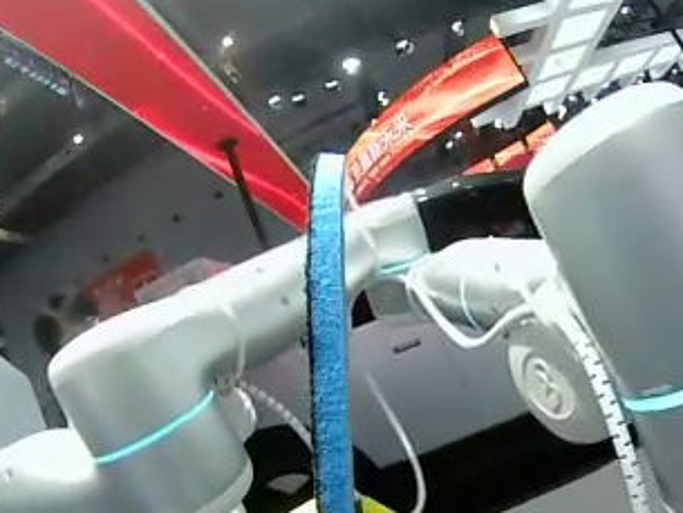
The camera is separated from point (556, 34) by 6.37 m.
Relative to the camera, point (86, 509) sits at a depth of 0.32 m.
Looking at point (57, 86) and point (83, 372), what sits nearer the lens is point (83, 372).
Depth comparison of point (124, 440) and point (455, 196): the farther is point (455, 196).
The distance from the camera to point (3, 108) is 4.73 m.
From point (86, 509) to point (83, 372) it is 0.12 m.
